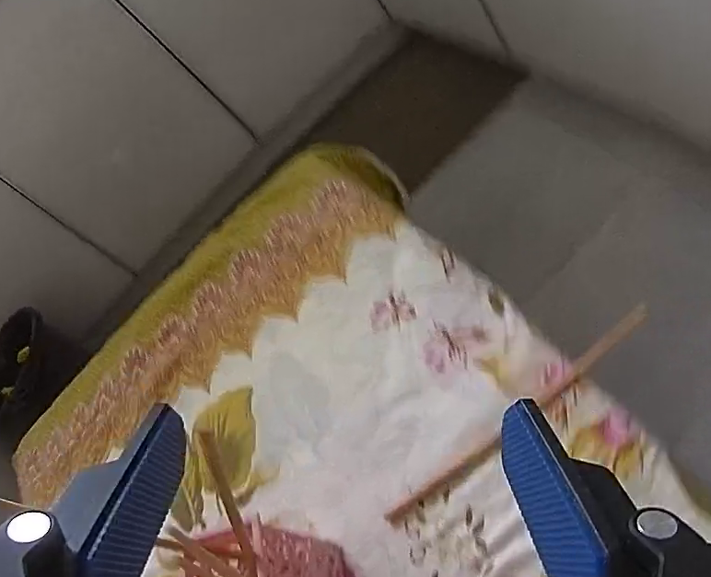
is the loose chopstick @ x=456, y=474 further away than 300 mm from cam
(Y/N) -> Y
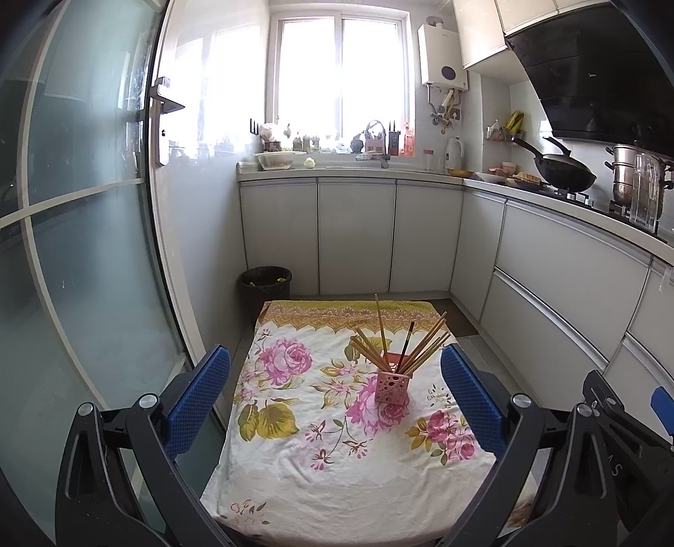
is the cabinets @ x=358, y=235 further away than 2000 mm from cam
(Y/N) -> N
